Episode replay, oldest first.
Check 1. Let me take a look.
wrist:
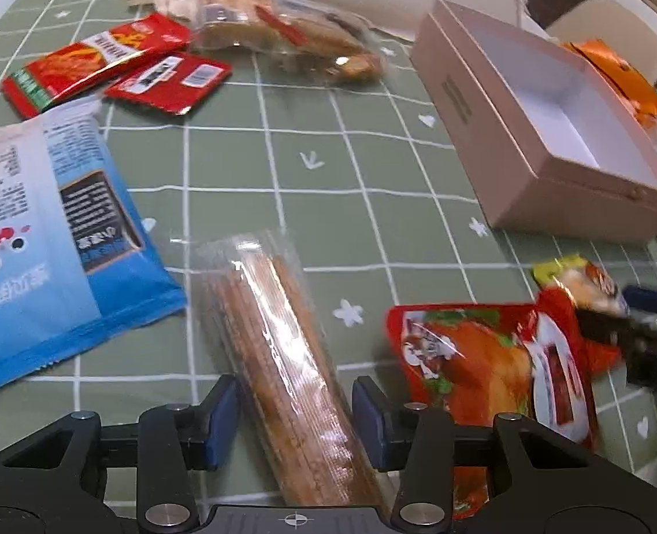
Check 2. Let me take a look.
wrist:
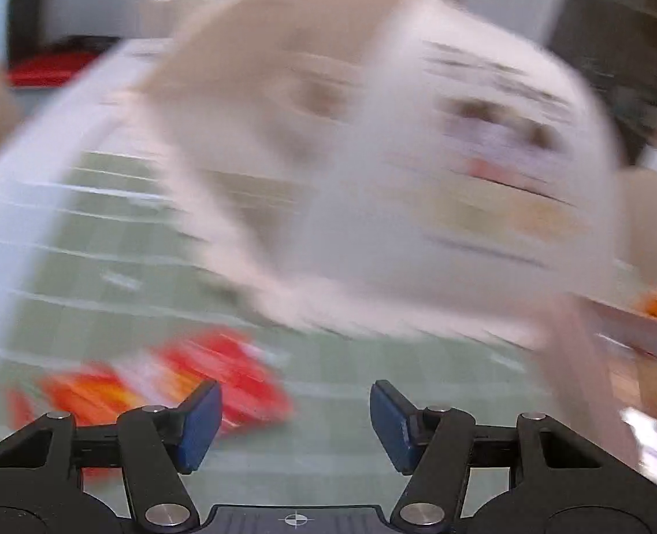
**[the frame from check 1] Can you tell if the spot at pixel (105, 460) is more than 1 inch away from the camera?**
yes

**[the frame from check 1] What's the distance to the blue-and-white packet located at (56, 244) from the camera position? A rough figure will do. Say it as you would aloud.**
six inches

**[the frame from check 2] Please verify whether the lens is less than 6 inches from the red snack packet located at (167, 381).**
no

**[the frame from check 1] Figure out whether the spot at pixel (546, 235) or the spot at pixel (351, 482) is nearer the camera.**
the spot at pixel (351, 482)

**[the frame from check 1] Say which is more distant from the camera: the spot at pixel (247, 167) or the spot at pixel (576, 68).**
the spot at pixel (576, 68)

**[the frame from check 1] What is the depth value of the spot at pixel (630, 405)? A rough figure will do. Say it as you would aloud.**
nine inches

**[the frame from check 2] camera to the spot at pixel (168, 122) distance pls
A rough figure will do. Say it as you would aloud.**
nineteen inches

